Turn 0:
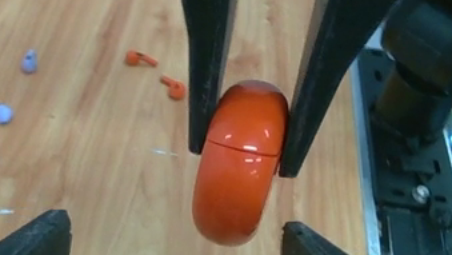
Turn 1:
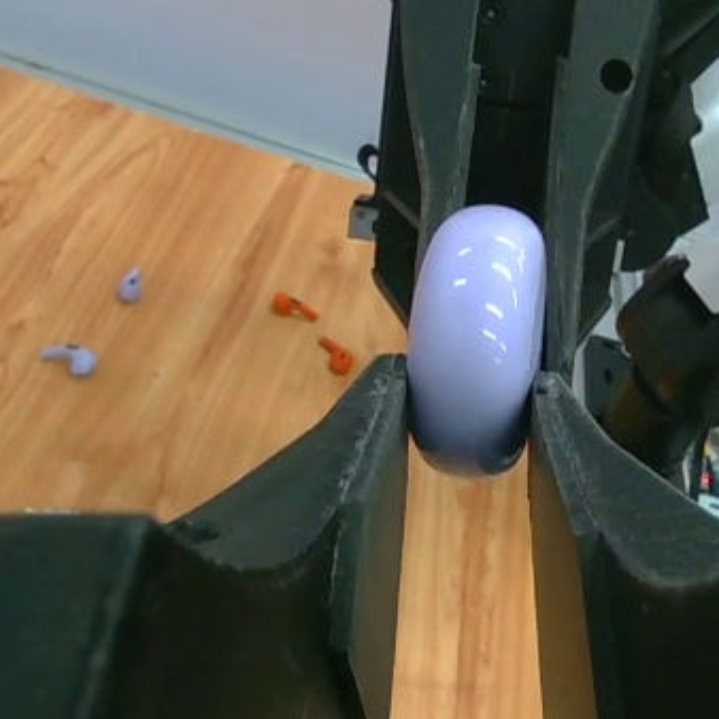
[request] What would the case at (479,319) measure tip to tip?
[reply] About 4.5 cm.
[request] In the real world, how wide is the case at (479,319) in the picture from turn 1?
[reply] About 2.2 cm.
